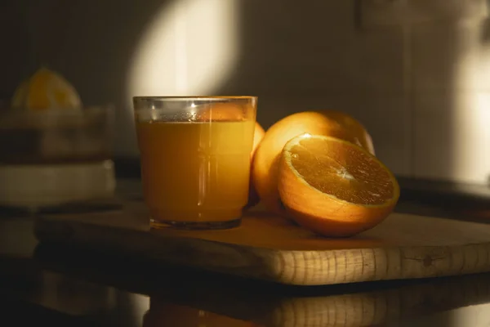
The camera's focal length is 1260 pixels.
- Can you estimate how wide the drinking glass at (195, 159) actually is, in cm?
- 8.7 centimetres.
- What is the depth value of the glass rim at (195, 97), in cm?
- 83.1 centimetres.
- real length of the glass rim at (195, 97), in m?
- 0.082 metres.
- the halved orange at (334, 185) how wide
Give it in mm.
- 77 millimetres.
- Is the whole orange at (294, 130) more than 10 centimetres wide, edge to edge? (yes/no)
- No.
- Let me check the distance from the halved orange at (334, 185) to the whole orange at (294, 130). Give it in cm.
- 7.5 centimetres.
